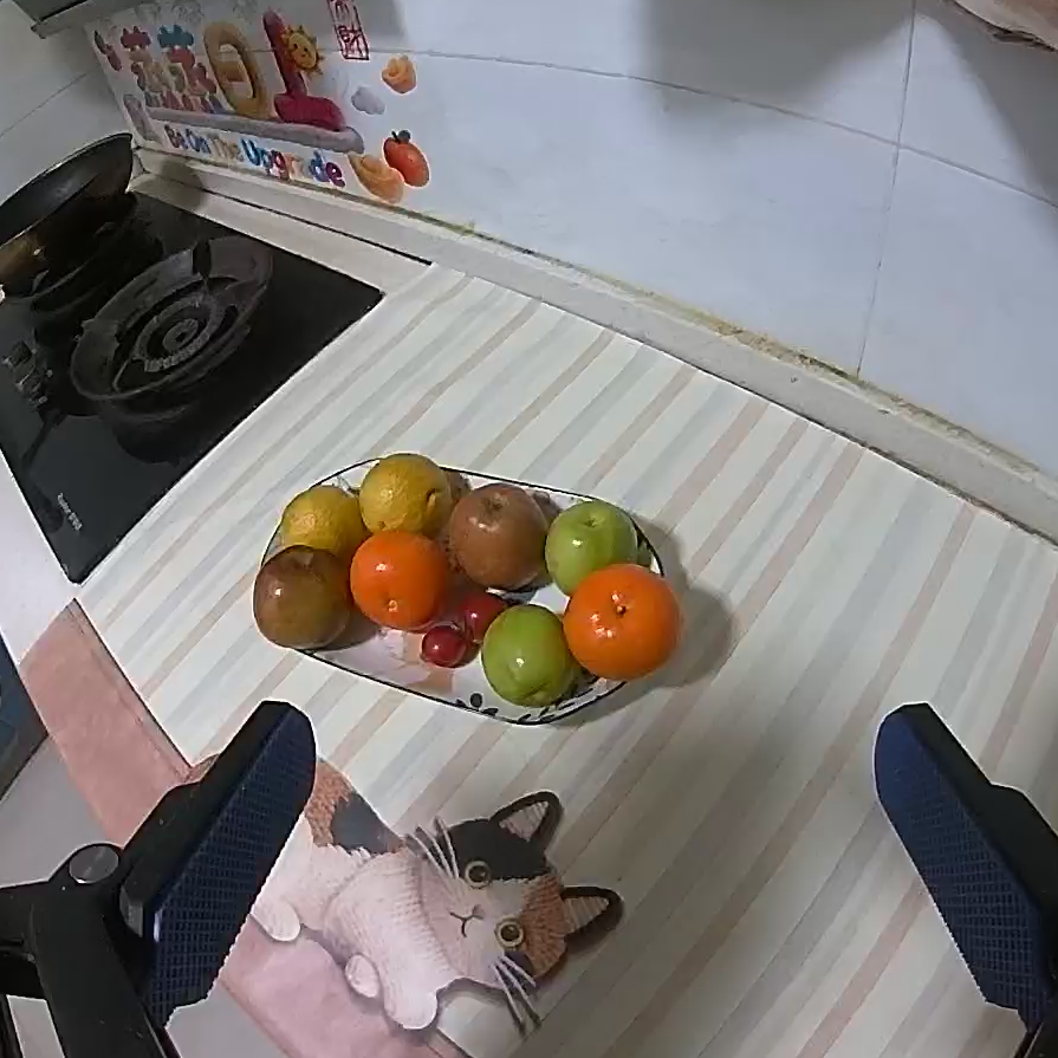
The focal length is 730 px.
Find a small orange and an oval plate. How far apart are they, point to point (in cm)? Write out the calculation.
Small orange: at (396, 576), depth ≈ 42.4 cm
Oval plate: at (383, 655), depth ≈ 44.9 cm
Difference across the image ≈ 5.6 cm
Depth difference = 44.9 - 42.4 = 2.5 cm
Straight-line distance = sqrt(difference across the image^2 + depth difference^2) = sqrt(5.6^2 + 2.5^2) = 6.1 cm
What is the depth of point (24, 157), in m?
0.844
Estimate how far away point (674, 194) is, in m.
0.472
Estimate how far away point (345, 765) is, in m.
0.420
